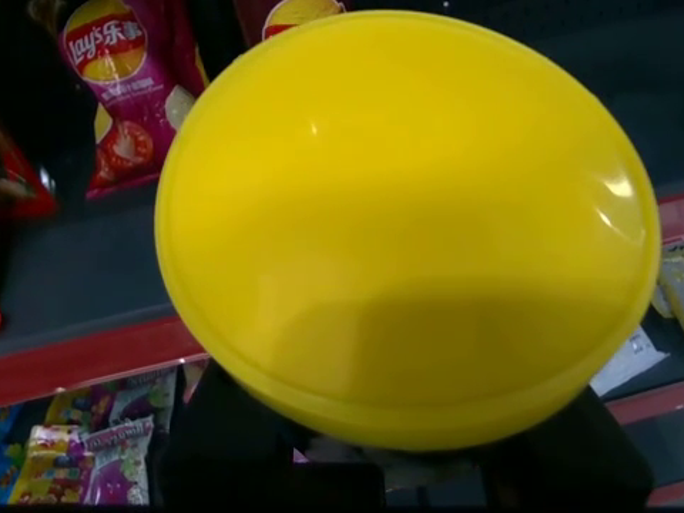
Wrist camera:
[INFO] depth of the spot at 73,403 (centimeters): 74.8
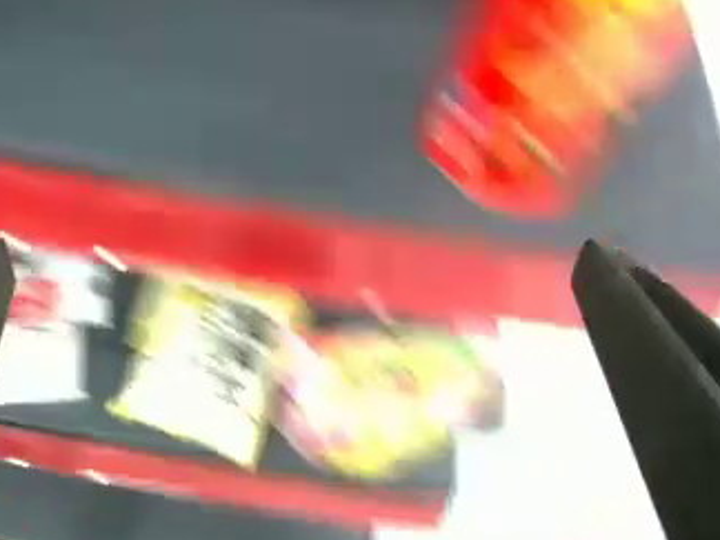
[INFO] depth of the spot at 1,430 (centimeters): 64.6
